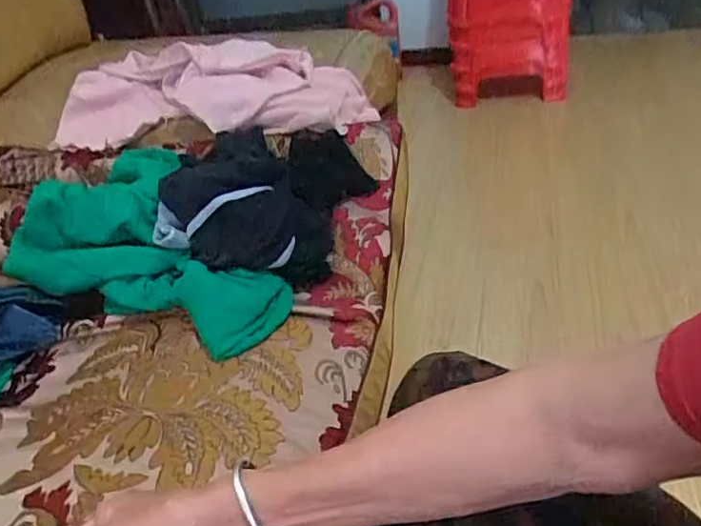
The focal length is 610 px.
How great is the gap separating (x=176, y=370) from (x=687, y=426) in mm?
421

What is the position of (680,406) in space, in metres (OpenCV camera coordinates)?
(0.157, 0.068, 0.290)

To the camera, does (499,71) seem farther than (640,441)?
Yes

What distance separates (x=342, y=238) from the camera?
674 millimetres

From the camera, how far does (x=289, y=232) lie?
66.3 cm

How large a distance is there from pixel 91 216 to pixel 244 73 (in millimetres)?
295

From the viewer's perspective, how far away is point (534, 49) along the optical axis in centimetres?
241.7

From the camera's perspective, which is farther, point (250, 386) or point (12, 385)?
point (12, 385)

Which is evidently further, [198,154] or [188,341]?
[198,154]

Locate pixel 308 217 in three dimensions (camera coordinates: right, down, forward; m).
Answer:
(-0.047, -0.050, 0.668)

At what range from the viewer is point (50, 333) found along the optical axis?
65.5cm

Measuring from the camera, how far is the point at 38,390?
0.586m

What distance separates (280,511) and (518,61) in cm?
269.2

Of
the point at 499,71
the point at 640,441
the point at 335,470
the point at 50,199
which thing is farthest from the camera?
the point at 499,71

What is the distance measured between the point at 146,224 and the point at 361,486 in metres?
0.397

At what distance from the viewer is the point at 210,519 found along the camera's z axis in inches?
14.48

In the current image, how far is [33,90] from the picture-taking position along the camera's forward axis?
96.9cm

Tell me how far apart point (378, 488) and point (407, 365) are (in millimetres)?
1128

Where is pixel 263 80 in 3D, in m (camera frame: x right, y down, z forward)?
(-0.117, -0.246, 0.818)

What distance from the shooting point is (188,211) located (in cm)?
63.7

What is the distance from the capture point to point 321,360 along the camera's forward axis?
0.587m

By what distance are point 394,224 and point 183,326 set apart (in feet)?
0.858

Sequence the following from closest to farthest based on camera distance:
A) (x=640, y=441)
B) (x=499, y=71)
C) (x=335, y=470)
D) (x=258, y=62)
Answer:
1. (x=640, y=441)
2. (x=335, y=470)
3. (x=258, y=62)
4. (x=499, y=71)
